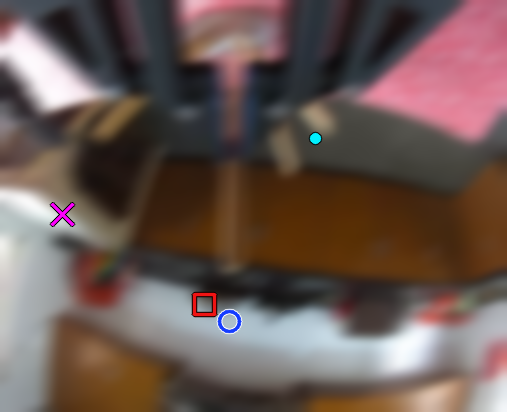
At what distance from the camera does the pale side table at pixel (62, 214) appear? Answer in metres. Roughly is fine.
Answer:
0.8
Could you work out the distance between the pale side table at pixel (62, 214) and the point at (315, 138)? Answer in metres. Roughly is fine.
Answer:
1.4
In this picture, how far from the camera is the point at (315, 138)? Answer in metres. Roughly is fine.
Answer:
1.3
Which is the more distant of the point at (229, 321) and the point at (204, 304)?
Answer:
point at (229, 321)
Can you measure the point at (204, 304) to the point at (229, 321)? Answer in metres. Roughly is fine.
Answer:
0.4
